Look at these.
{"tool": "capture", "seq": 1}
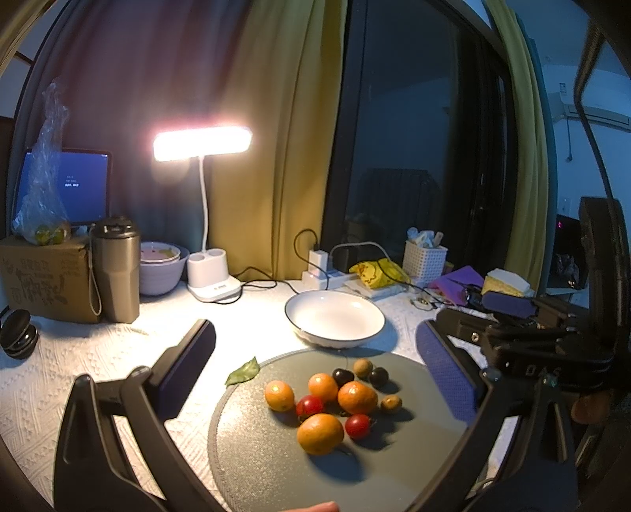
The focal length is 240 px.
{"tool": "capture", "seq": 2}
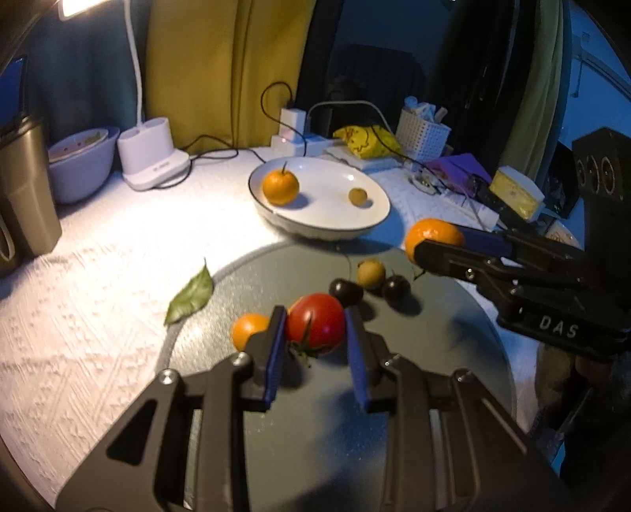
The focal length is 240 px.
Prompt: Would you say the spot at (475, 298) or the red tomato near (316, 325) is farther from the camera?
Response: The spot at (475, 298).

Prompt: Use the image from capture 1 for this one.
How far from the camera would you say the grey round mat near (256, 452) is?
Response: Roughly 0.17 m.

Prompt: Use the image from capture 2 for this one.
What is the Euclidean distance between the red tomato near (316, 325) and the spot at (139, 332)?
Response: Roughly 0.14 m.

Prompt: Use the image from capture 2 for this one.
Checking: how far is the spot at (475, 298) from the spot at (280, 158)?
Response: Roughly 0.32 m.

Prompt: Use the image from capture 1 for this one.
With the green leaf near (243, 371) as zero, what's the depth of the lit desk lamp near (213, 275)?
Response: Roughly 0.20 m.

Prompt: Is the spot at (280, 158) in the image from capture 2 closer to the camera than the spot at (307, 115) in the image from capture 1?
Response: Yep.

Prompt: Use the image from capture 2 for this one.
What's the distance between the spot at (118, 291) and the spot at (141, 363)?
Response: Roughly 0.07 m.

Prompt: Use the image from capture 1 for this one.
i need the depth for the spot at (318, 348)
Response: Roughly 0.35 m.

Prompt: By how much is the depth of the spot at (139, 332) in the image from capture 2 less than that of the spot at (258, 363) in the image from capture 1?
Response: 0.16 m.

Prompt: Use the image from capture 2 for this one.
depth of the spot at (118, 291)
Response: Roughly 0.16 m.

